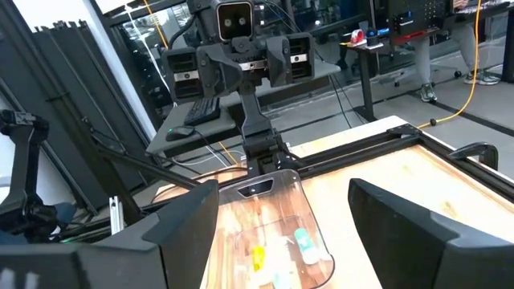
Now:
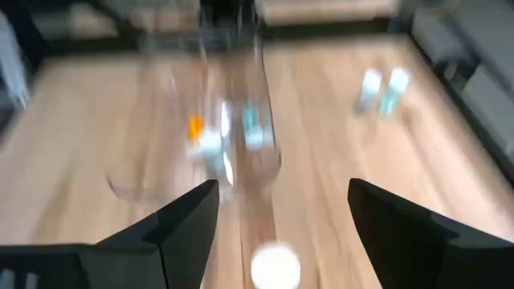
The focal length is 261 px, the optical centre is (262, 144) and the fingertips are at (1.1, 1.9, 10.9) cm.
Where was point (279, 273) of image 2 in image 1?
out of view
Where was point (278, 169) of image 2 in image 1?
[333, 270]
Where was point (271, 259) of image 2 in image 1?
out of view
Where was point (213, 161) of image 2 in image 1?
[278, 283]
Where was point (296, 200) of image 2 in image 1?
out of view
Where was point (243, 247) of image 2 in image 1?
out of view
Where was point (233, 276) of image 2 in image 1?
out of view
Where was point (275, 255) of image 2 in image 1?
out of view
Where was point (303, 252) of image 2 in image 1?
out of view
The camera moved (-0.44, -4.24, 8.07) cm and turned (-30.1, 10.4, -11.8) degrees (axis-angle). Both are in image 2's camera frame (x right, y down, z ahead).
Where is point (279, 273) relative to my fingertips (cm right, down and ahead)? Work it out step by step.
In image 1: out of view, so can't triangulate
Estimated depth ≈ 24.0 cm
Right of the camera = (x - centre x) · depth / focal length = (279 - 262) · 24.0 / 261 = 1.6 cm
Down from the camera = (y - centre y) · depth / focal length = (273 - 144) · 24.0 / 261 = 11.9 cm
Offset = (right, down, depth) - fingertips = (1.6, 11.9, 24.0) - (1.1, 1.9, 10.9) = (0.5, 10.0, 13.1) cm
Between the fingers? no
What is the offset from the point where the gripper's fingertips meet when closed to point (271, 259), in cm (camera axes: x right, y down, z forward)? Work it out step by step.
In image 1: out of view, so can't triangulate
Estimated depth ≈ 25.0 cm
Right of the camera ≈ 0.9 cm
Down from the camera ≈ 11.2 cm
Offset = (right, down, depth) - fingertips = (0.9, 11.2, 25.0) - (1.1, 1.9, 10.9) = (-0.2, 9.3, 14.1) cm
Between the fingers? no
